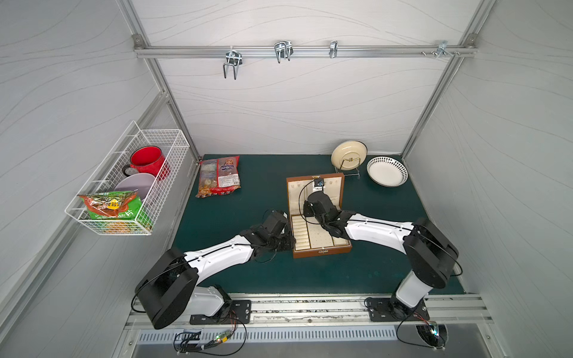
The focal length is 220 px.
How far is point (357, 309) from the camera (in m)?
0.765
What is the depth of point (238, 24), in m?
0.773
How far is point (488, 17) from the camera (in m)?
0.741
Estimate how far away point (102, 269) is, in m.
0.638
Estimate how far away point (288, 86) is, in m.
0.951
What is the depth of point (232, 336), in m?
0.710
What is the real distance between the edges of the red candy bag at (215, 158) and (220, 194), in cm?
20.3
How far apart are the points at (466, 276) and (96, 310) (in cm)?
127.1
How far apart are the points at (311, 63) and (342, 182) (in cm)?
50.3
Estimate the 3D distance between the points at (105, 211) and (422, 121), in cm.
127.0
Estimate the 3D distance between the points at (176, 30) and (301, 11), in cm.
45.6
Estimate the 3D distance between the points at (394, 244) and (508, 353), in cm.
61.3
